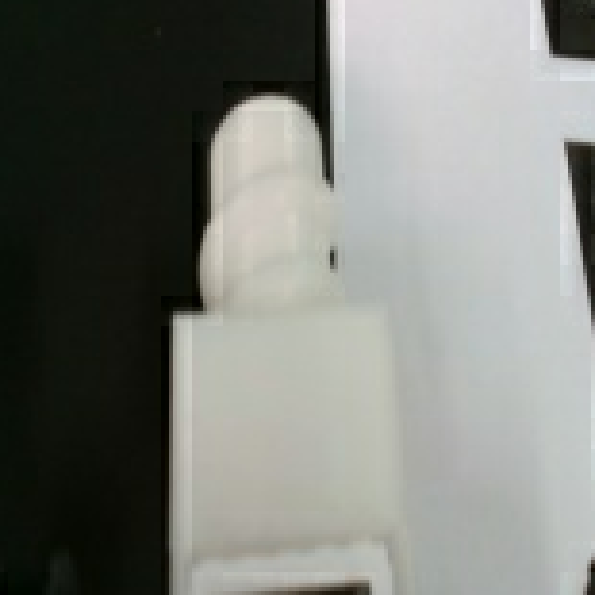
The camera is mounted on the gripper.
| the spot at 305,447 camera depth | 7.7 centimetres |
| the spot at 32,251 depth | 11.6 centimetres |
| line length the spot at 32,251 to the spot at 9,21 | 3.5 centimetres |
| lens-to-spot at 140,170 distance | 12.3 centimetres |
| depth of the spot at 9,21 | 13.1 centimetres |
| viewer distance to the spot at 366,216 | 12.5 centimetres |
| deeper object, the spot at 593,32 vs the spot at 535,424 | the spot at 593,32 |
